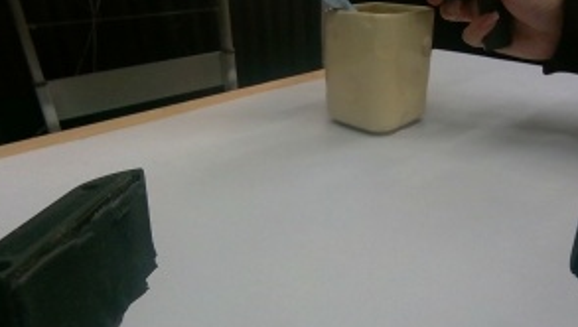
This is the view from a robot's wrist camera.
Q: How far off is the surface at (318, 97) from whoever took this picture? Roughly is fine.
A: About 526 millimetres
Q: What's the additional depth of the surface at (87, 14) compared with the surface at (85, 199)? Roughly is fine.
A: About 1694 millimetres
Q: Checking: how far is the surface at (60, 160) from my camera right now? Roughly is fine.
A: About 388 millimetres
